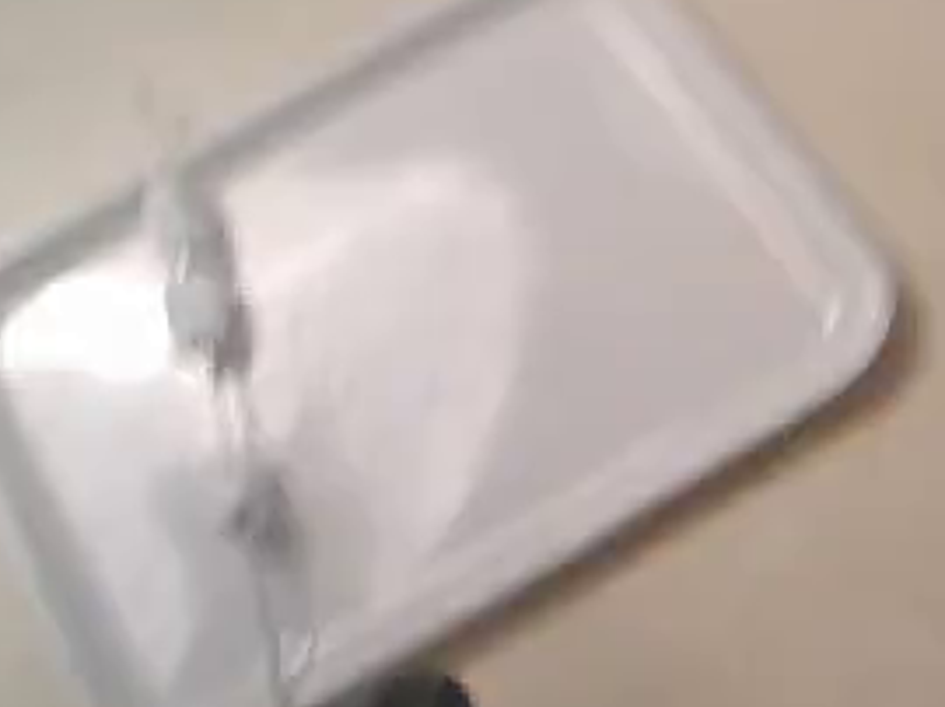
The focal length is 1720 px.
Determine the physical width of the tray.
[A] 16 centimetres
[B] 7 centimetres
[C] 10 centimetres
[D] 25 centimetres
D
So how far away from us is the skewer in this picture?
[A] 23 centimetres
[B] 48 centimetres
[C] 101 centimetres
B
